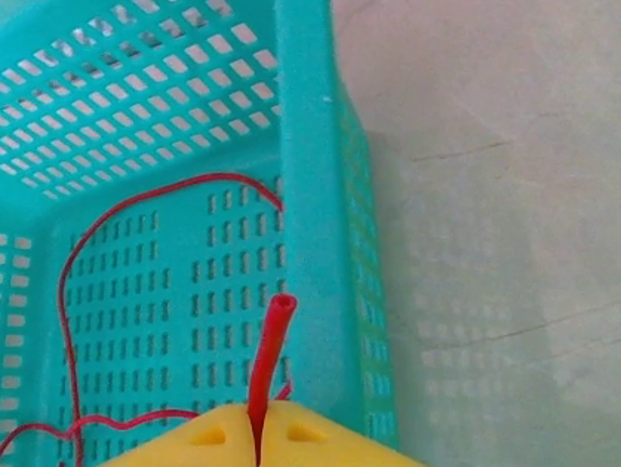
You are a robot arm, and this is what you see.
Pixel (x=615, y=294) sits 7.2 inches from the camera.
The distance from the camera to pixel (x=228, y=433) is 3.2 inches.
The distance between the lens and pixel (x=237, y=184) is 10.1 inches.
